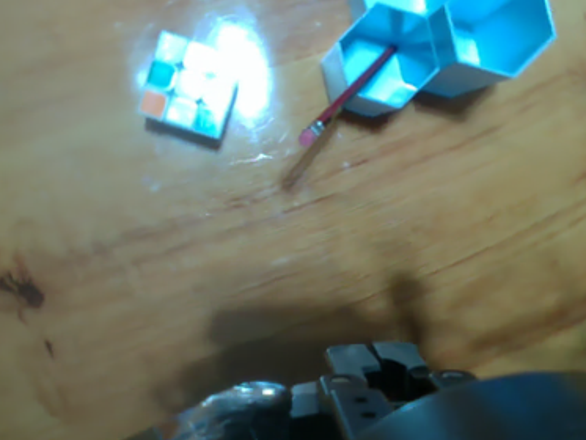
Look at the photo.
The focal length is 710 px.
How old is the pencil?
Can't tell from the photo.

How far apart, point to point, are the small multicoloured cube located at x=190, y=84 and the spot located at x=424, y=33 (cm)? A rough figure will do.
approximately 15 centimeters

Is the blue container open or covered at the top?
It's open.

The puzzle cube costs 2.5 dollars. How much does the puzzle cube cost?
2.5 dollars

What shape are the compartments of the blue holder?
The compartments are hexagonal.

